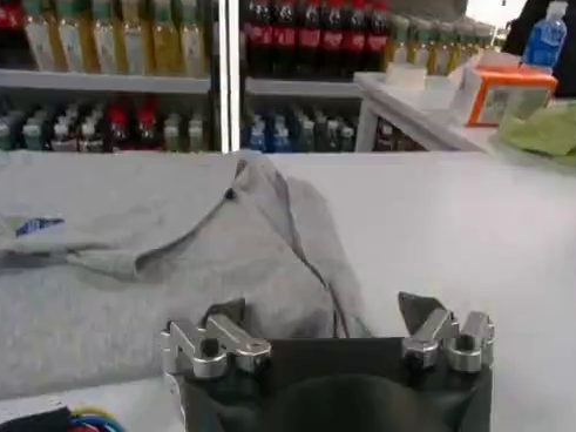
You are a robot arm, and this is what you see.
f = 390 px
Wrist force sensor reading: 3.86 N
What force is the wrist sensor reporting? 3.86 N
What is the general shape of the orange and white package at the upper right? Box-shaped, with flat sides
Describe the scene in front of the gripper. A piece of grey fabric lies partly folded on a white surface in front of the dark gripper. Behind it are shelves stocked with rows of bottled drinks. On the right, a white table or counter holds an orange and white box, a blue bottle and something light green.
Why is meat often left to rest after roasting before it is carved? Resting helps the meat keep more of its juices when it is cut.
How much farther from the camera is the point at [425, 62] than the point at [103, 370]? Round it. 40 in
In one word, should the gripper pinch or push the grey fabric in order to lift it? Pinch
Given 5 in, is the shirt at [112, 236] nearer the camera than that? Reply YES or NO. NO
